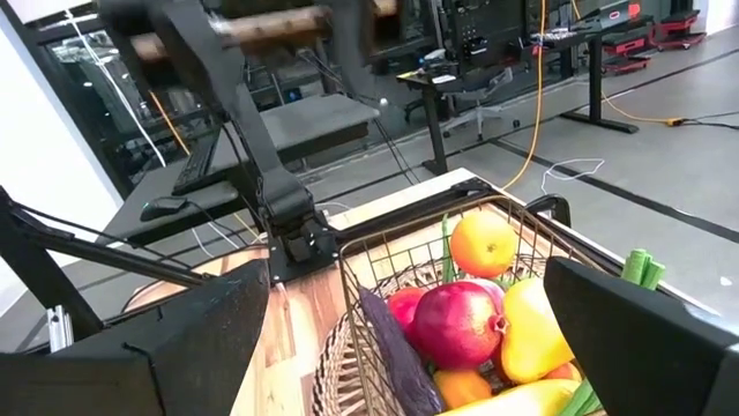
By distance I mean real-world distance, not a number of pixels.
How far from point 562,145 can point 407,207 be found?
97.94 inches

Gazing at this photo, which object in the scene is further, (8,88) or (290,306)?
(8,88)

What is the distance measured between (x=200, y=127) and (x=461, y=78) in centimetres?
235.8

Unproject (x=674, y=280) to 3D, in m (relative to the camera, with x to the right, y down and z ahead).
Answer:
(1.180, 0.289, 1.465)

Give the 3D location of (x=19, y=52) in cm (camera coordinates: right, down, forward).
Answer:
(-267.6, -115.5, 276.8)

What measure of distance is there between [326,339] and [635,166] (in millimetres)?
2442

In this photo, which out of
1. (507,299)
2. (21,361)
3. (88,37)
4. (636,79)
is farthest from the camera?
(636,79)

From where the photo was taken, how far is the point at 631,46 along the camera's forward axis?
12.727 feet

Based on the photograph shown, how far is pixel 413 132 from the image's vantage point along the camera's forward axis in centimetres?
378.2

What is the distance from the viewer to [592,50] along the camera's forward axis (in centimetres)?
270.4

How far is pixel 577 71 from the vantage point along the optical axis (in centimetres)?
389.0

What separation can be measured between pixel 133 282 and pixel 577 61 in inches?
176.82

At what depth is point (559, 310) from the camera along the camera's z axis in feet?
0.326

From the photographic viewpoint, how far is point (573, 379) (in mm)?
317

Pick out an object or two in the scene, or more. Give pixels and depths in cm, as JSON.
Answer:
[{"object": "round orange", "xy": [483, 243], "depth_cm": 41.6}, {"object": "red apple", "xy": [456, 324], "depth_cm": 32.4}]

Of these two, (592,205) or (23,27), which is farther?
(23,27)

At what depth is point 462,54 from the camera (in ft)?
7.156

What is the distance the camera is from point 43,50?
288.5cm
